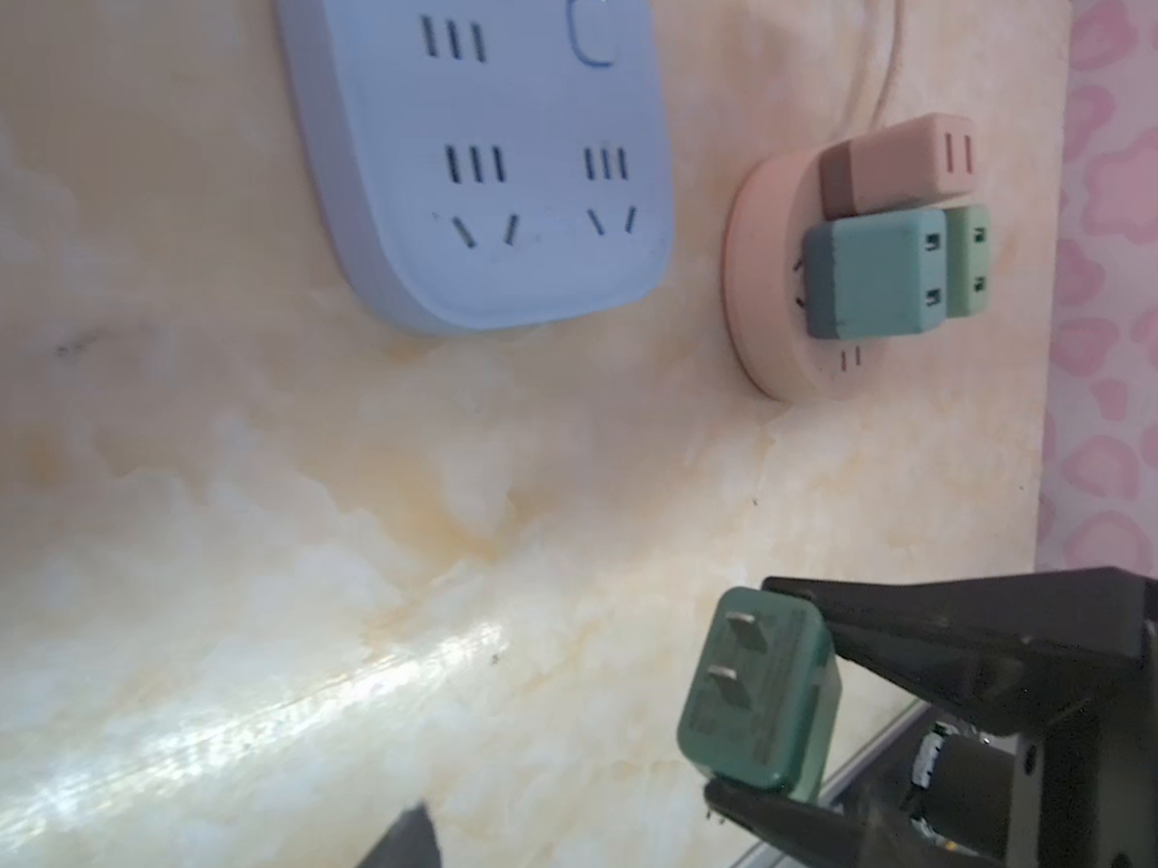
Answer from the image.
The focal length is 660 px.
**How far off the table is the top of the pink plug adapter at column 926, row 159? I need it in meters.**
roughly 0.076 metres

